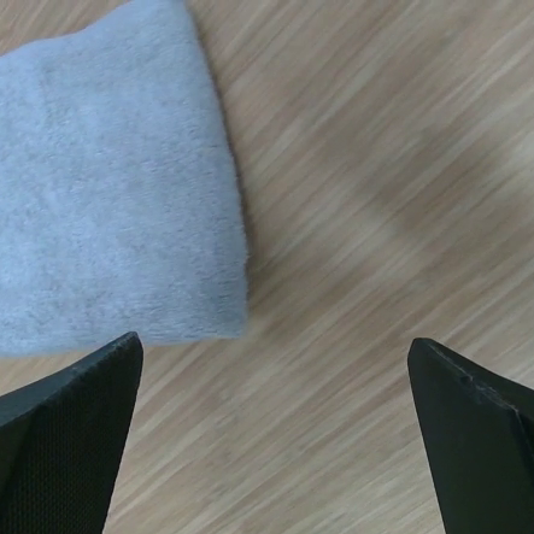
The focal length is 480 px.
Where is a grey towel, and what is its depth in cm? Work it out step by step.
Pixel: (74, 207)
Edge pixels: (49, 39), (78, 347)
Apparent size = √((78 − 49)² + (347 − 39)²) = 309 px
Real size ≈ 12.9 cm
Depth = focal length × real size ÷ apparent size = 480 × 12.9 ÷ 309 = 20.0 cm
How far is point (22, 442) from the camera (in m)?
0.08
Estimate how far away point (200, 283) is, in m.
0.19
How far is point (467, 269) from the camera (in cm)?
17.9
